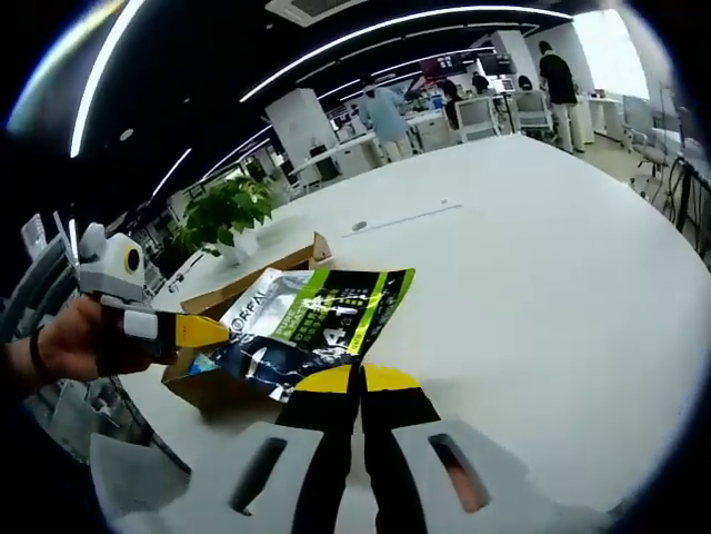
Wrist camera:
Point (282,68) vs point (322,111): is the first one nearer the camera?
yes
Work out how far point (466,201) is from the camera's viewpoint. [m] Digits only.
0.46
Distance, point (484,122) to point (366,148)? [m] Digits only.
1.68
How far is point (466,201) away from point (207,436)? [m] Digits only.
0.66
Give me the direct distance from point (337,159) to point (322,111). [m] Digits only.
3.01
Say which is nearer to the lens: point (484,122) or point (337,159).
point (484,122)
